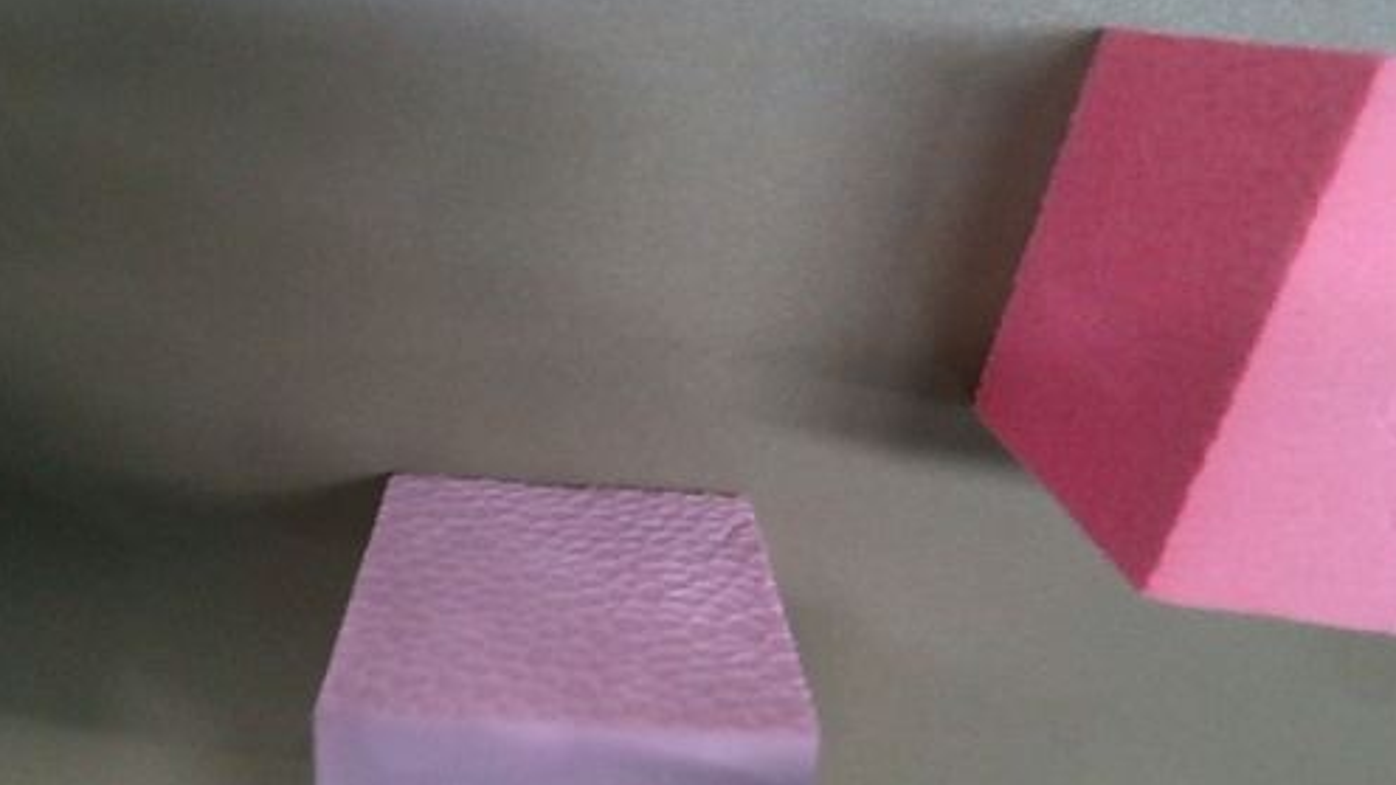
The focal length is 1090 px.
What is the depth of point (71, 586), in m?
0.180
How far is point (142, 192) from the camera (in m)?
0.155
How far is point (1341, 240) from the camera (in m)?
0.102
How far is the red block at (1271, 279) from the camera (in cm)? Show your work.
Physical size ~ 5.8 cm
Edge pixels: (1239, 607), (1295, 47)
Apparent size = sqrt((1295 - 1239)**2 + (607 - 47)**2) = 563 px
Distance from the camera = focal length * physical size / apparent size = 1090 * 5.8 / 563 = 11.2 cm
